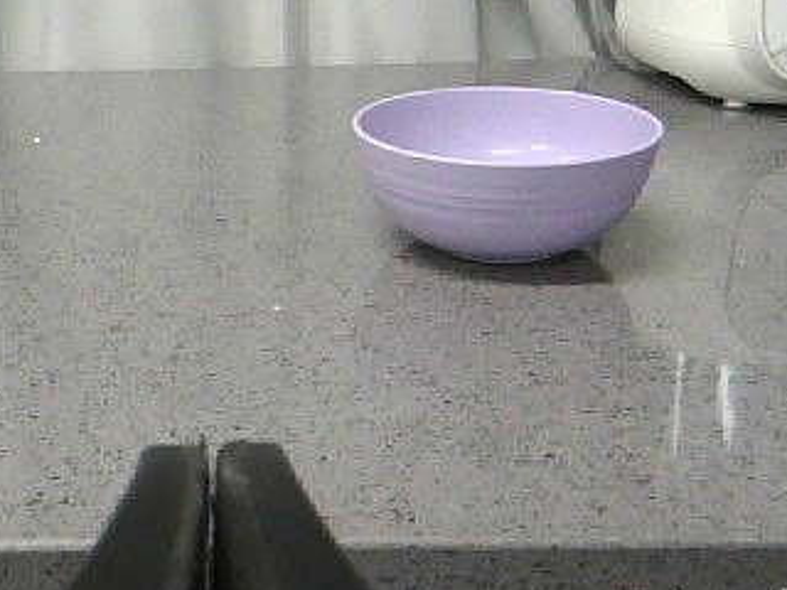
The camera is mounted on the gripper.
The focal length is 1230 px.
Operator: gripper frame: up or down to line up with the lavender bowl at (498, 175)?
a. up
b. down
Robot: b
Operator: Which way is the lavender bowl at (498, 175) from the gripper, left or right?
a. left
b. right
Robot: b
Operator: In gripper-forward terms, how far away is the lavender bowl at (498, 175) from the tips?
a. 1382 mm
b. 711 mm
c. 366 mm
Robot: c
